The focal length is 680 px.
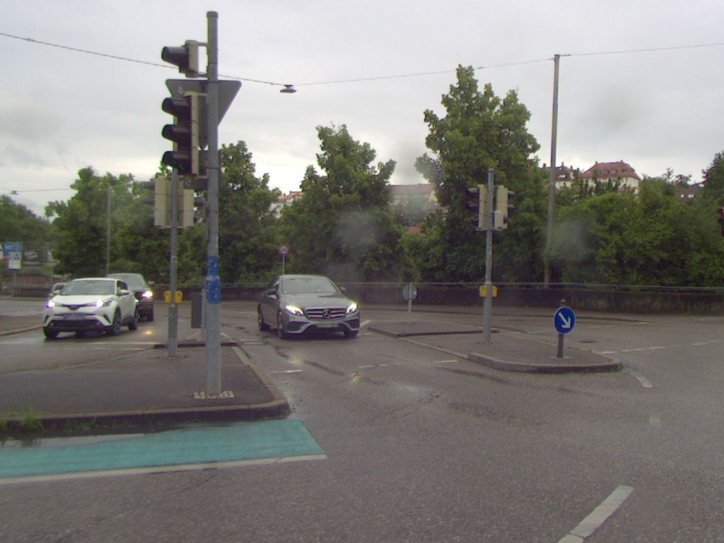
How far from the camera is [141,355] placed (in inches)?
452

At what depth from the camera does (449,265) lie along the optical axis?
102 feet

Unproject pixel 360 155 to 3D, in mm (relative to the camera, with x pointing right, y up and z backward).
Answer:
(-74, 6162, -37150)

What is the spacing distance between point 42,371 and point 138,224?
41798mm

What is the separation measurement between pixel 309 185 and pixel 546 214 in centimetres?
1413

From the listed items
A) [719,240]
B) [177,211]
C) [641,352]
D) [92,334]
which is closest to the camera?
[641,352]

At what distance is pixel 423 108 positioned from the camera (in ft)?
98.2

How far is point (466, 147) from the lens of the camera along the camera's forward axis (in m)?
27.2

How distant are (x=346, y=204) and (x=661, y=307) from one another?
18.0m

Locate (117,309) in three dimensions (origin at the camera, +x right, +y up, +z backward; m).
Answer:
(-6.57, -0.98, -18.26)

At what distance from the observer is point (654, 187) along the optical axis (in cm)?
2385

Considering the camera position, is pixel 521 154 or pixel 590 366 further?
pixel 521 154

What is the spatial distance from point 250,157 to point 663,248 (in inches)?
1104

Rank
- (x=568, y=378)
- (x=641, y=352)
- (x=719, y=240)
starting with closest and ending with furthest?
(x=568, y=378)
(x=641, y=352)
(x=719, y=240)

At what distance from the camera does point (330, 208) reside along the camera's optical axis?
3864 cm

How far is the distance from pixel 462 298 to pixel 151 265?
28707mm

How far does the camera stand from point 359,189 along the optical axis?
1423 inches

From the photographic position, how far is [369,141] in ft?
122

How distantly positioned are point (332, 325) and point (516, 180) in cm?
1509

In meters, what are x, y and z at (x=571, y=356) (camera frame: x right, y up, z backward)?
(3.17, -1.23, -10.23)

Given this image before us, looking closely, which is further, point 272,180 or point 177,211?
point 272,180

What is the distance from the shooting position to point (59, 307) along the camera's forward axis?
1702 cm

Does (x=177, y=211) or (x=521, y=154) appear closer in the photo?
(x=177, y=211)
